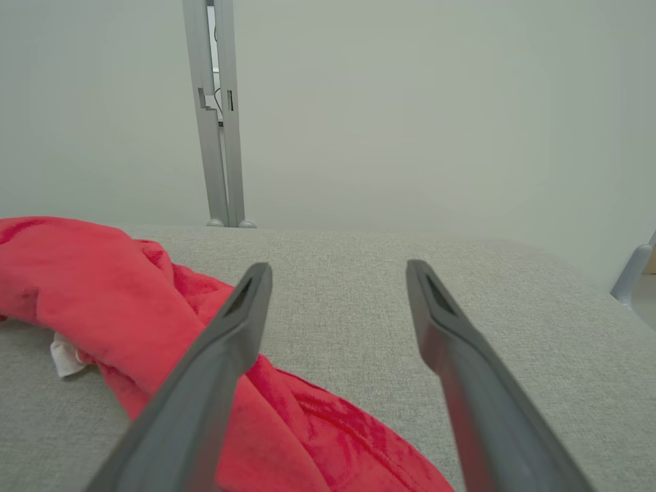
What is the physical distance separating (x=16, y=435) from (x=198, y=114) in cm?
57.6

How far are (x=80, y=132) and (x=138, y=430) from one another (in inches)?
30.57

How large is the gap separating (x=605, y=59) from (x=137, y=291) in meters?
0.818

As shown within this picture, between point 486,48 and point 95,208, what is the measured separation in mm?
835

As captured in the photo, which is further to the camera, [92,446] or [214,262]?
[214,262]

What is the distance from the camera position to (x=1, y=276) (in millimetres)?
212

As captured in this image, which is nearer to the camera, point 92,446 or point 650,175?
point 92,446

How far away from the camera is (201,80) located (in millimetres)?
602

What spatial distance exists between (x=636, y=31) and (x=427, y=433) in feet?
2.572

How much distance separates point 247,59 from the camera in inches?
23.11

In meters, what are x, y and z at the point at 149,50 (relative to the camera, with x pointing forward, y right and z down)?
(0.574, -0.311, -0.340)

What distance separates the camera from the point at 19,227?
9.93 inches

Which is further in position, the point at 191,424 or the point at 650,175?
the point at 650,175

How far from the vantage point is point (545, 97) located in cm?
62.3

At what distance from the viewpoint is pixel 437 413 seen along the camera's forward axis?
0.216 m

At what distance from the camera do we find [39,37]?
55.8 cm

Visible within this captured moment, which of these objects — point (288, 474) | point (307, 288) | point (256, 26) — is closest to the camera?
point (288, 474)

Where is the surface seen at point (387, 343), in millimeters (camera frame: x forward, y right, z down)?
(265, 47, 76)

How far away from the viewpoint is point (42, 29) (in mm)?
551

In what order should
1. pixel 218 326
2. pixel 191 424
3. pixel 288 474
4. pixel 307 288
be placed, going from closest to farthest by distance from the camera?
pixel 191 424, pixel 218 326, pixel 288 474, pixel 307 288

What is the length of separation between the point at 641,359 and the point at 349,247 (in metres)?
0.285

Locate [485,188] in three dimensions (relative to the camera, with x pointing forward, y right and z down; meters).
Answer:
(0.711, 0.333, -0.122)

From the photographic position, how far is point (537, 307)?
32.6cm
